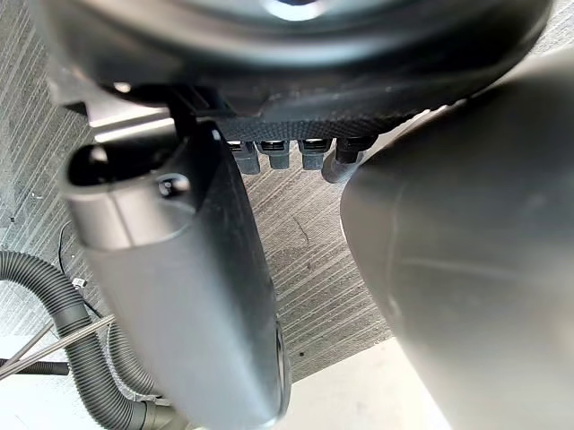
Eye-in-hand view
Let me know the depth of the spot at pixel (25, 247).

Its depth is about 901 millimeters.

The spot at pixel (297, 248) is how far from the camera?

Somewhere near 737 millimeters.

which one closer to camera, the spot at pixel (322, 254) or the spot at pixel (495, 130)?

Looks like the spot at pixel (495, 130).

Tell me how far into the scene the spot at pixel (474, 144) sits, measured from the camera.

It's about 63 millimeters away.

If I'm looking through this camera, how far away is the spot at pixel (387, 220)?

Maybe 86 millimeters.

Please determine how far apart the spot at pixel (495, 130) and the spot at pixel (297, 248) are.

Roughly 685 millimeters in a straight line.

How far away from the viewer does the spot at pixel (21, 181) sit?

Close to 837 millimeters.

